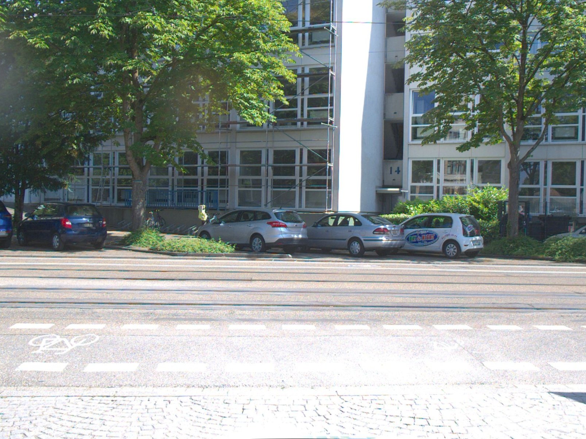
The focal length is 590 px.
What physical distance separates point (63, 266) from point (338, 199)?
1541 cm

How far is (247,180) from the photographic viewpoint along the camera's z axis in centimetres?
3105

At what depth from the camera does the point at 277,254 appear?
18502 mm

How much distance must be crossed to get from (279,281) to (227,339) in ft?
17.1

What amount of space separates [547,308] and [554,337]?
2.18 m

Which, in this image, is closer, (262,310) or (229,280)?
(262,310)

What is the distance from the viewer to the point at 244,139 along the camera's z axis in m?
29.6

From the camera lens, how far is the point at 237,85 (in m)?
20.9

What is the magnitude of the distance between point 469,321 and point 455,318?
232 mm

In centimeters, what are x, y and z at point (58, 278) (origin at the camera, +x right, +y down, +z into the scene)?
(-481, 116, 1217)

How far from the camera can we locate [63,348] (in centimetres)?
681

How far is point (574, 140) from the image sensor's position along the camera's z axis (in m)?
31.8

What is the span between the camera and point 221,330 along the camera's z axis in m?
7.76

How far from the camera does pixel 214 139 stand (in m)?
30.2

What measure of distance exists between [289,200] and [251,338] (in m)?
21.6

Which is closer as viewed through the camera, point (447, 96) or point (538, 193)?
point (447, 96)

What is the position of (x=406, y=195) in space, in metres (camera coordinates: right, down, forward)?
(6.43, -1.28, 33.42)

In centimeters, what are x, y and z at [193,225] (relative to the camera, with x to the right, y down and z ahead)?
(-485, 28, 2881)

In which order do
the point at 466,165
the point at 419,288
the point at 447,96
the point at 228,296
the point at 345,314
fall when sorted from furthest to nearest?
1. the point at 466,165
2. the point at 447,96
3. the point at 419,288
4. the point at 228,296
5. the point at 345,314

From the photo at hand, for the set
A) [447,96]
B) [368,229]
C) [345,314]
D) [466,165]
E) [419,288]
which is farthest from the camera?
[466,165]

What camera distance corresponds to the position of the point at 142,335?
745cm

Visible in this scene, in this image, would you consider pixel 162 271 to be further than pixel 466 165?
No

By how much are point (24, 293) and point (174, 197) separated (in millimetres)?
19502
